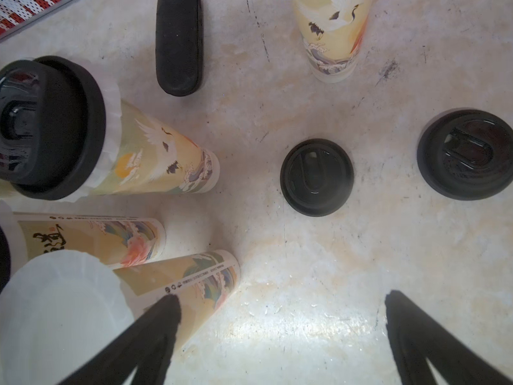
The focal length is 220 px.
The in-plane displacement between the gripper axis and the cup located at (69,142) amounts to 13.2 cm left and 5.2 cm up.
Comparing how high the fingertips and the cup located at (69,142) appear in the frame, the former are lower.
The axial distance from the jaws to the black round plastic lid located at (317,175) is 17.7 cm.
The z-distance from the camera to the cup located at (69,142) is 13.4 cm.
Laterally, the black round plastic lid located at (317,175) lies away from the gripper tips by 4.3 cm right.
